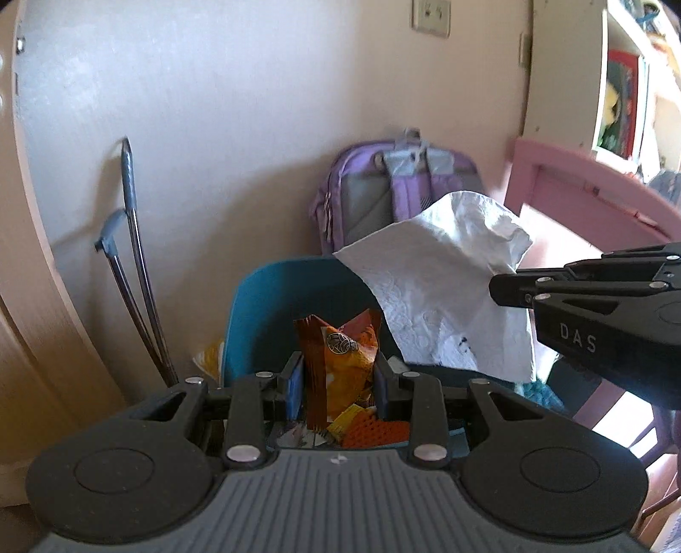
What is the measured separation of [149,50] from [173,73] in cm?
6.3

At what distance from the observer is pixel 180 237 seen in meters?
0.510

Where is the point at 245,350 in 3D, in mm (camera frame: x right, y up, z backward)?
(-89, -66, -298)

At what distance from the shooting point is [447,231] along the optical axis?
161mm

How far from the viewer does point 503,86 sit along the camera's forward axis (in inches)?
20.96

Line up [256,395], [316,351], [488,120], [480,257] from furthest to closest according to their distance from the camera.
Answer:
[488,120], [480,257], [316,351], [256,395]

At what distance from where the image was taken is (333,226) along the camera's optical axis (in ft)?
1.628

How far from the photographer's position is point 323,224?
1.645ft

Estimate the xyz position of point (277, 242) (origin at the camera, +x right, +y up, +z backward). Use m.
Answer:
(-0.110, 0.075, -0.581)

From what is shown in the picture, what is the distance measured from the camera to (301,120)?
0.475 meters

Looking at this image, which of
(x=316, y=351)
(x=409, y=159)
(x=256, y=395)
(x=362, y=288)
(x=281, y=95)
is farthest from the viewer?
(x=409, y=159)

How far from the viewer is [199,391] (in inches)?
3.41

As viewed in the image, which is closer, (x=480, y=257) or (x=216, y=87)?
(x=480, y=257)

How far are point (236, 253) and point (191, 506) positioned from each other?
554 mm

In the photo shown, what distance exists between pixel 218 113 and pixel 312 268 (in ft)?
0.997

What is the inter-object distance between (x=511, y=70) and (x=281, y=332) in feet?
2.352

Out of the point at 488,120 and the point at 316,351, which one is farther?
the point at 488,120

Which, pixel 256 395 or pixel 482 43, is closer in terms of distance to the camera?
pixel 256 395

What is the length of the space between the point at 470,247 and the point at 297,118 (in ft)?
1.377

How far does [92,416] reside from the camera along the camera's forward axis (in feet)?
1.630

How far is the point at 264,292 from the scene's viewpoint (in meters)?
0.337

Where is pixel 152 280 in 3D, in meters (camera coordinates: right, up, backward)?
(-0.346, 0.003, -0.530)

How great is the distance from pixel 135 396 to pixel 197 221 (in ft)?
1.656
